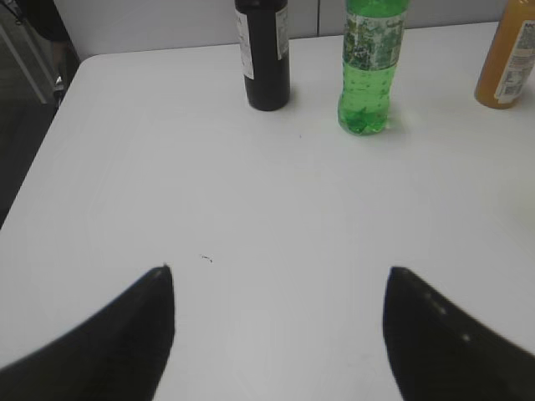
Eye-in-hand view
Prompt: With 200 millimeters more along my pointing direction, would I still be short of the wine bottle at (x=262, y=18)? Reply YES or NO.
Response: YES

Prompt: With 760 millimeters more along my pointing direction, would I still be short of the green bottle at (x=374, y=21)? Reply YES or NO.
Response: NO

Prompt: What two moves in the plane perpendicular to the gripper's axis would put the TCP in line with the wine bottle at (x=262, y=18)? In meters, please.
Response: 0.012 meters to the left; 0.088 meters up

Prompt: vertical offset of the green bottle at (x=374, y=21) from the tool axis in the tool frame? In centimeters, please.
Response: 8.4 centimeters up

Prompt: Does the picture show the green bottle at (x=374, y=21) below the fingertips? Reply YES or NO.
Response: NO

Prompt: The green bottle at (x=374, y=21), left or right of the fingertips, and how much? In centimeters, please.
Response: 9.1 centimeters to the right

